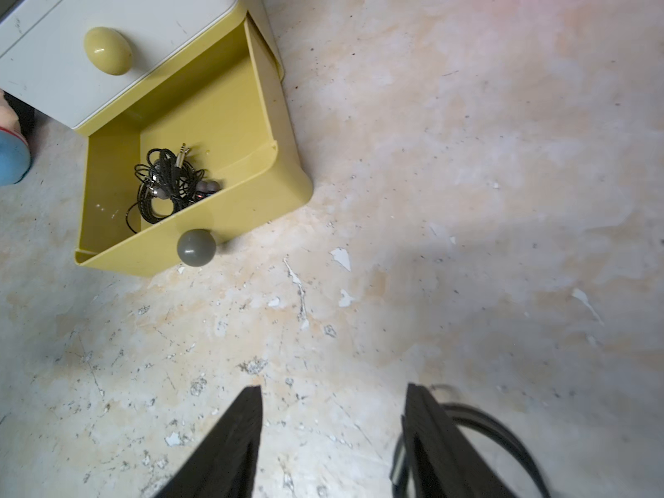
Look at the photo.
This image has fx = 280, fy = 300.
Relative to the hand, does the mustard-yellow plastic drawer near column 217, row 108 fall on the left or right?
left
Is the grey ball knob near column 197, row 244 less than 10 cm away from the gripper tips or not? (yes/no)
no
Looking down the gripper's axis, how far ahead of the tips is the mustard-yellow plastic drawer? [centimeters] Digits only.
26.9
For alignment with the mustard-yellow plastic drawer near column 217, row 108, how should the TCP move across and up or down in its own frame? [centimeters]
left by 12.1, up by 7.5
